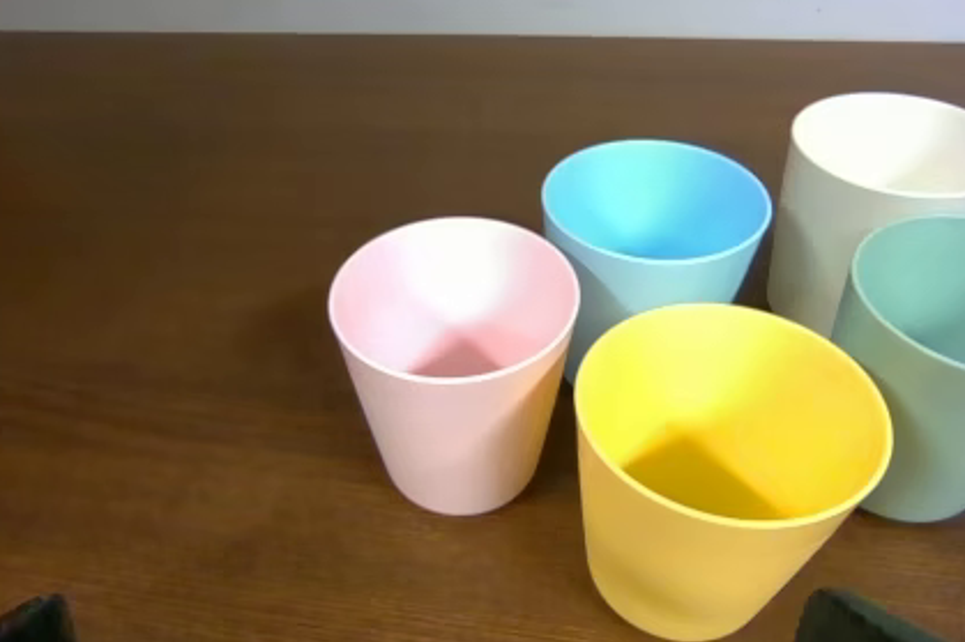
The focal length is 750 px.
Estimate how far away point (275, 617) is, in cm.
24.5
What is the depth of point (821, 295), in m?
0.293
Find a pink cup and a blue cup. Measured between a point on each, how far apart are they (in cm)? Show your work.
Pink cup: at (452, 304), depth: about 26.9 cm
Blue cup: at (657, 205), depth: about 29.3 cm
Difference in the image plane: about 9.0 cm
Depth difference = 29.3 - 26.9 = 2.4 cm
Total distance = sqrt(difference in the image plane^2 + depth difference^2) = sqrt(9.0^2 + 2.4^2) = 9.3 cm
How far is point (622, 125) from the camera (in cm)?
46.8
